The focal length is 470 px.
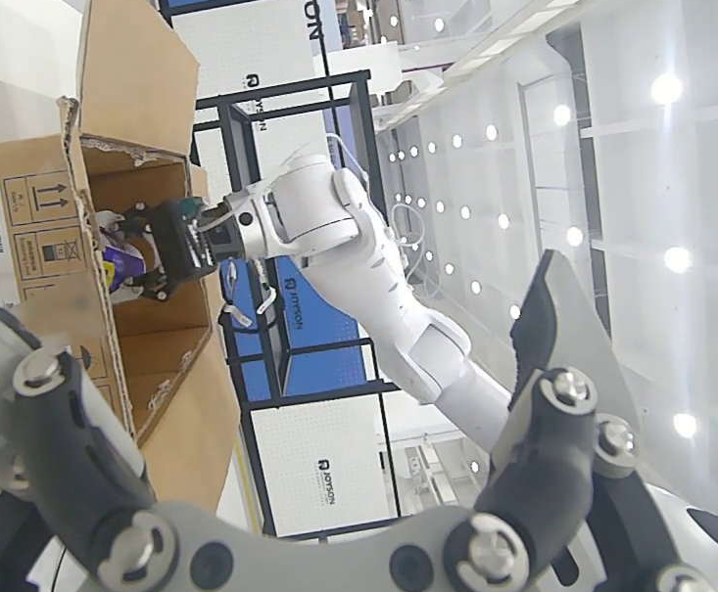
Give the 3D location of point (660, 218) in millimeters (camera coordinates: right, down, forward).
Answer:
(2703, -692, 4319)

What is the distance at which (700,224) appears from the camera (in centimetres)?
400.9

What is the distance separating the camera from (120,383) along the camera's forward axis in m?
0.318

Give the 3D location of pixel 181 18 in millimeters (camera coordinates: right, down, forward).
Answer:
(-1176, -1849, 2819)

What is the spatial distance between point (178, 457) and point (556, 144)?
5.551 meters

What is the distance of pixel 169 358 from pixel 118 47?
1.059ft

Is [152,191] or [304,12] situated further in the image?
[304,12]

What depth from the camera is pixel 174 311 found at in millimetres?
610

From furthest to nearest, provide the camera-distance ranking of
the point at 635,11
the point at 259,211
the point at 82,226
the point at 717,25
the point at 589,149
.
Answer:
the point at 589,149 → the point at 635,11 → the point at 717,25 → the point at 259,211 → the point at 82,226

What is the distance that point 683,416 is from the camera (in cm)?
433.4

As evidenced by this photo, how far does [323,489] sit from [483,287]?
386.4 centimetres

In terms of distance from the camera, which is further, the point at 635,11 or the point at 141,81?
the point at 635,11

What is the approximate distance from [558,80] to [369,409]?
12.997ft

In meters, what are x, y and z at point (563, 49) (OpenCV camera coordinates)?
(2.198, -2.614, 4.850)

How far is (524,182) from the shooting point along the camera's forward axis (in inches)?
218.11

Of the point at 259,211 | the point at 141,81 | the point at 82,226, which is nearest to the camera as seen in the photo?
the point at 82,226

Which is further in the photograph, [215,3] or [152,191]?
[215,3]

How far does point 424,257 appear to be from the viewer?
7.016 meters

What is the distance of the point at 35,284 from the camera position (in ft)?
0.986

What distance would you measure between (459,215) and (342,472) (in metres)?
4.323

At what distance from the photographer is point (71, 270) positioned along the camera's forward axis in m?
0.303

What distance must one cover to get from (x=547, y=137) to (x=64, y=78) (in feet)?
17.968

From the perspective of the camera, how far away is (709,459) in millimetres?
4189
